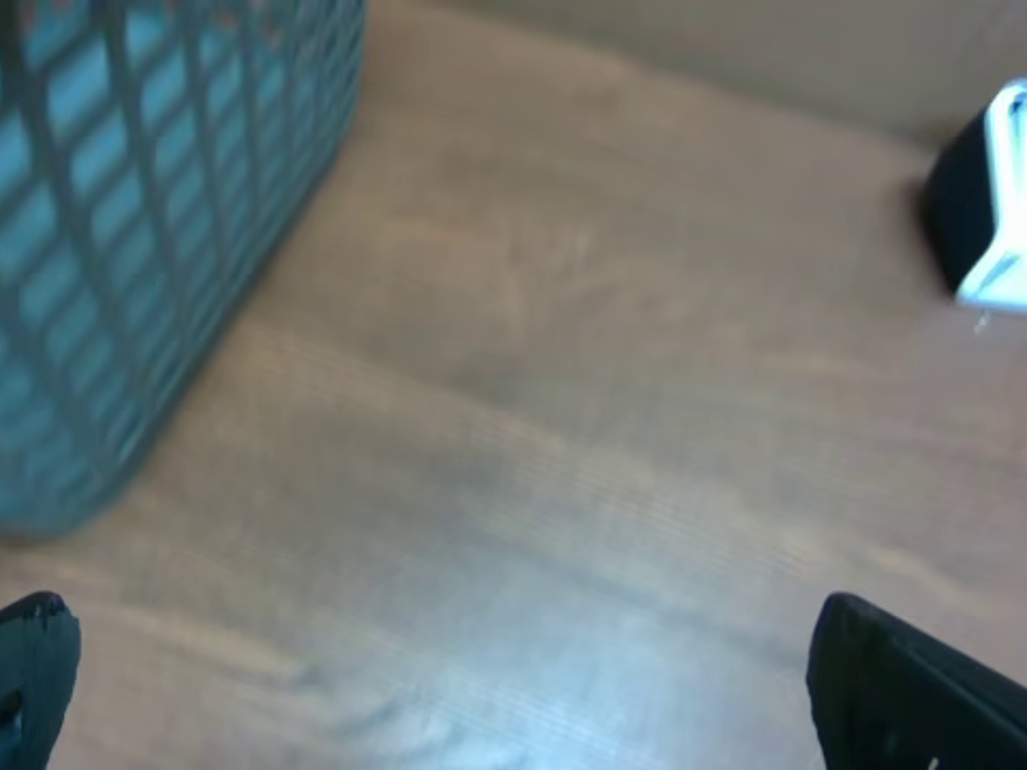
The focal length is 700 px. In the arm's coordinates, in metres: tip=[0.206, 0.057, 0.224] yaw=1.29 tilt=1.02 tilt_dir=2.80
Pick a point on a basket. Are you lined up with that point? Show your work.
Basket: at (37, 163)
Going straight down, the gripper lands at: (368, 760)
Offset right in the picture ≈ -0.105 m
Offset up in the picture ≈ 0.131 m
Picture right, in the arm's axes = (cos(yaw), sin(yaw)) = (cos(1.29), sin(1.29)) = (0.277, 0.961)
Picture up, in the arm's axes = (-sin(yaw), cos(yaw)) = (-0.961, 0.277)
Move = offset right × picture right + offset up × picture up = -0.105 × (0.277, 0.961) + 0.131 × (-0.961, 0.277) = (-0.155, -0.065) m
Target = tip + move = (0.206, 0.057) + (-0.155, -0.065) = (0.051, -0.008) m
Length of the move = √((-0.155)² + (-0.065)²) = 0.168 m
Lined up (within 0.02 m)? 0.168 ≥ 0.02, so no
